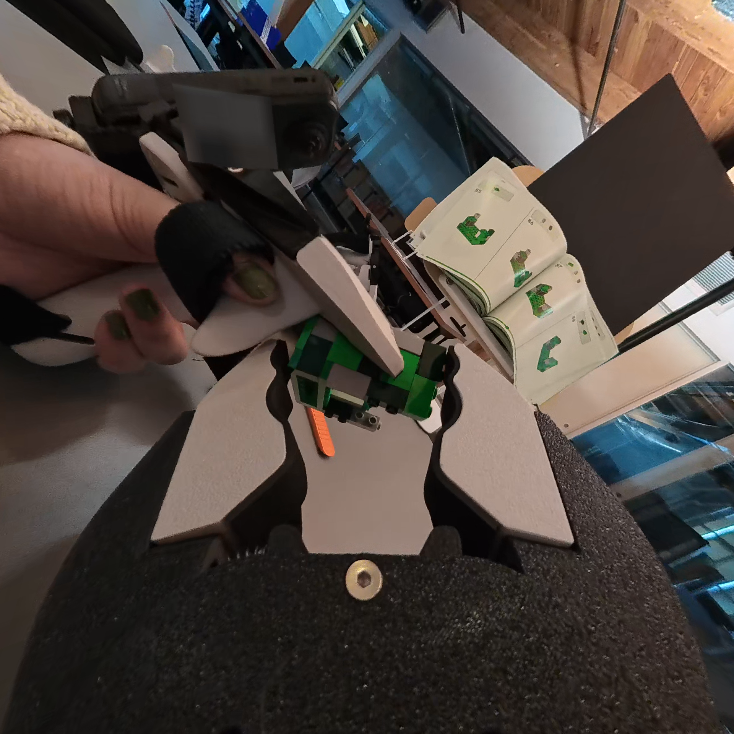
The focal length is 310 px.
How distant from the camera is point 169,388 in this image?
0.612 feet

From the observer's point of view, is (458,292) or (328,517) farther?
(458,292)

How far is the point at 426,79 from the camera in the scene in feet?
14.631

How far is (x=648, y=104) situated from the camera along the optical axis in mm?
470

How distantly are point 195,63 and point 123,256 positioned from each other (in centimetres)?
118.4

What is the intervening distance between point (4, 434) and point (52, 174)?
0.325 feet

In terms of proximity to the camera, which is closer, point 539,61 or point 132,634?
point 132,634

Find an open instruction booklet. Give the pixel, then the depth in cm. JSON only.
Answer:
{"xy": [512, 270], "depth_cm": 45.0}

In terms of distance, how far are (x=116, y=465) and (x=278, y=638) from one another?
14.4 centimetres

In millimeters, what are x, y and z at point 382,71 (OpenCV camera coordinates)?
(241, -4605, 4796)

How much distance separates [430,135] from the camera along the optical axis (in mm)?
4455

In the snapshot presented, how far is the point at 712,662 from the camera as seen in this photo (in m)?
2.540

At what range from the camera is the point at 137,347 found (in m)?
0.131

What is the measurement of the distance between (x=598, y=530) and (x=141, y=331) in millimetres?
157

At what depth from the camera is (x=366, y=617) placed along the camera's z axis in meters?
0.045

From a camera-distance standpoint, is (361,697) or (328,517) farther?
(328,517)

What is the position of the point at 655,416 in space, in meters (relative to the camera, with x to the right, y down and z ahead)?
(3.087, 0.531, 3.300)

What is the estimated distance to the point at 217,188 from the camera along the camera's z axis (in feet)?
0.365
